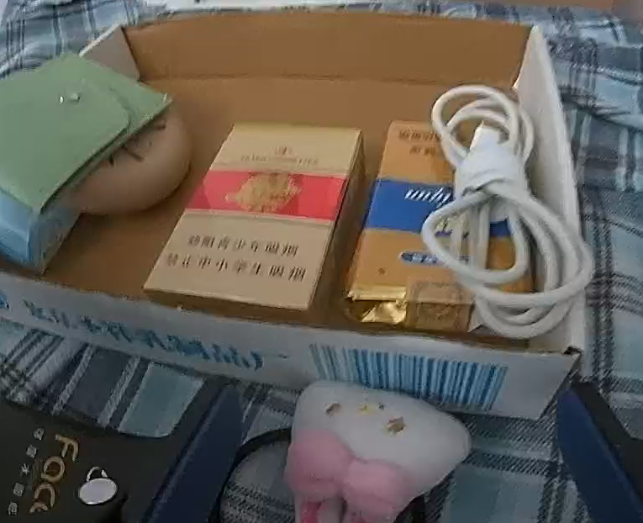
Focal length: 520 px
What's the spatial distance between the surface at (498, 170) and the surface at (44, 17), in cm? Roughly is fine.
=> 39 cm
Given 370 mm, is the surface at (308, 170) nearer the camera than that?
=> yes
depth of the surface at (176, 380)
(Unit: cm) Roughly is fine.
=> 16 cm
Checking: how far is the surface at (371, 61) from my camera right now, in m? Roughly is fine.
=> 0.25 m
